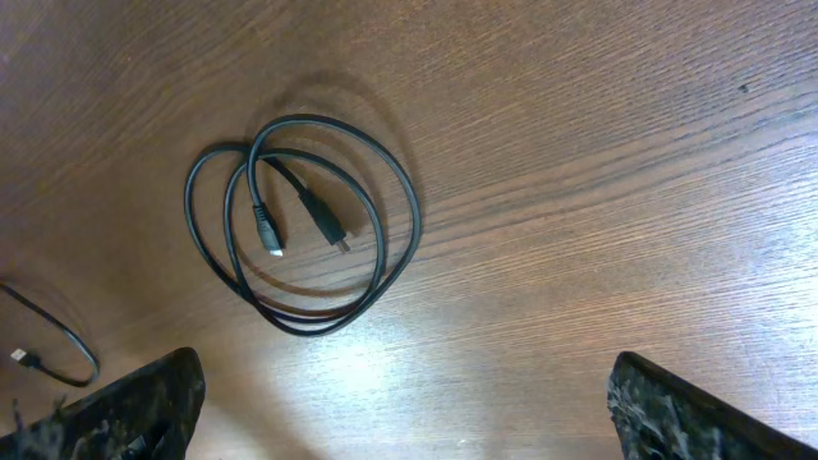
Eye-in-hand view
Tell me how far the end effector's fingertips are from the black plug at 327,222. Reply in plain English.
Answer: It's 8.0 inches.
